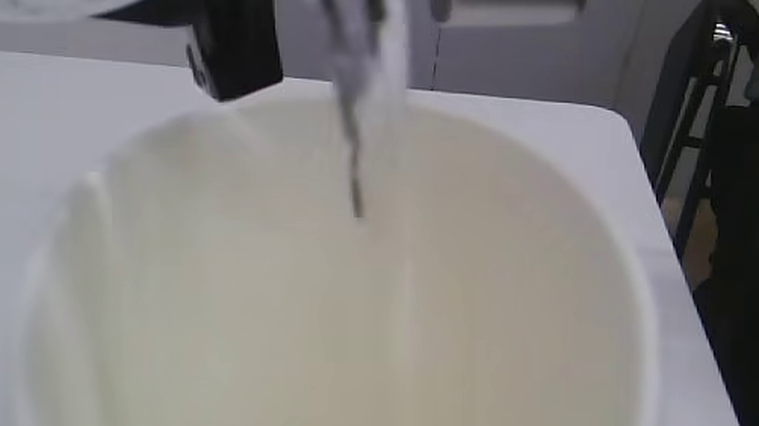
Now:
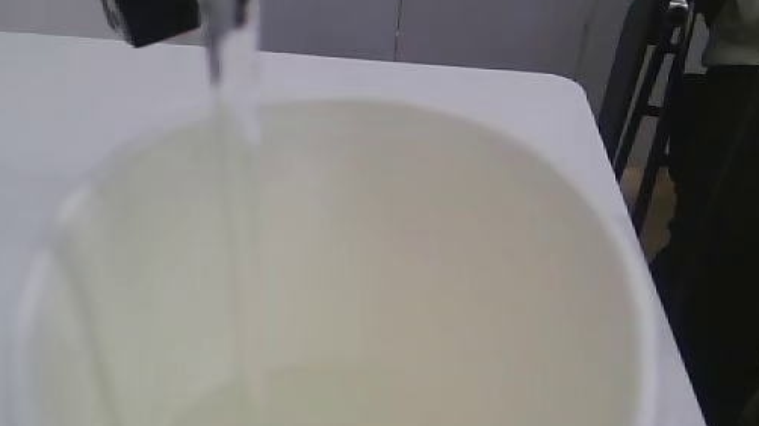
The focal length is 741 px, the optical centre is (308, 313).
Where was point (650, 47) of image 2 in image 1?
[693, 79]
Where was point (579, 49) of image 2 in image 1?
[619, 80]
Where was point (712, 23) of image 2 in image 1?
[757, 56]
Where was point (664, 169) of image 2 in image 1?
[706, 202]
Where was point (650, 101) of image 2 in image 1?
[691, 133]
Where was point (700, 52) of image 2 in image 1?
[744, 84]
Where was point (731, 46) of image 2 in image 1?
out of view
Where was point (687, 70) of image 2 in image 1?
[729, 102]
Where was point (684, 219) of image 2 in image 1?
[726, 253]
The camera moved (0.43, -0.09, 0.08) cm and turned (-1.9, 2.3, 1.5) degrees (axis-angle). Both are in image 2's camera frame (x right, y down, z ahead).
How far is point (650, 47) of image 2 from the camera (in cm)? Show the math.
Same point in image 1: (693, 79)
Lens distortion: small
Corrected for the turn = (693, 79) rotated by (1.9, -2.3, -1.5) degrees = (654, 47)
Disparity in x = 654 - 650 = 4 px, too small to triangulate
Depth ~ 98.1 cm
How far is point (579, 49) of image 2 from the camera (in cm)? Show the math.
Same point in image 1: (619, 80)
Lens distortion: small
Corrected for the turn = (619, 80) rotated by (1.9, -2.3, -1.5) degrees = (581, 49)
Disparity in x = 581 - 579 = 2 px, too small to triangulate
Depth ~ 146.4 cm
